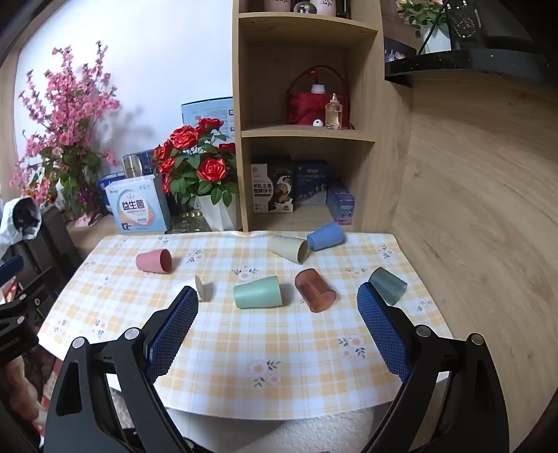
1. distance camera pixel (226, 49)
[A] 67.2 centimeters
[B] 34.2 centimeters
A
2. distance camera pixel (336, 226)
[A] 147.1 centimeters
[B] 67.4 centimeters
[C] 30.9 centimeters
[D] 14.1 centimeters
B
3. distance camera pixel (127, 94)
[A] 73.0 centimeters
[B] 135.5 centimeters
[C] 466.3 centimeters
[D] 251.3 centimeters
A
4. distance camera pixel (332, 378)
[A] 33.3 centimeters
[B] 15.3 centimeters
A
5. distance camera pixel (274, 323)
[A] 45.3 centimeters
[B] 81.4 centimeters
A
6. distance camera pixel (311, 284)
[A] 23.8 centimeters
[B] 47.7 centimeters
B
